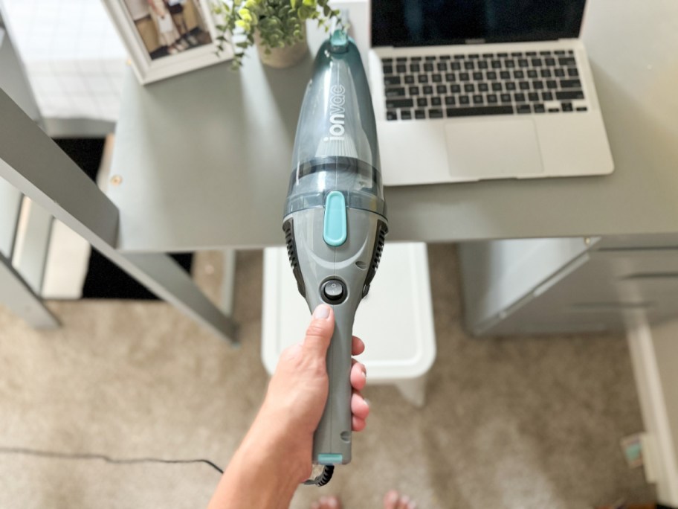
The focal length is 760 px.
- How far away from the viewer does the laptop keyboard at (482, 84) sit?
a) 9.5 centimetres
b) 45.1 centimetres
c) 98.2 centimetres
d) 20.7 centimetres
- c
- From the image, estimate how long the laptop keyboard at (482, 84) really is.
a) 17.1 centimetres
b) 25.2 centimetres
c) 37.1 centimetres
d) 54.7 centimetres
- b
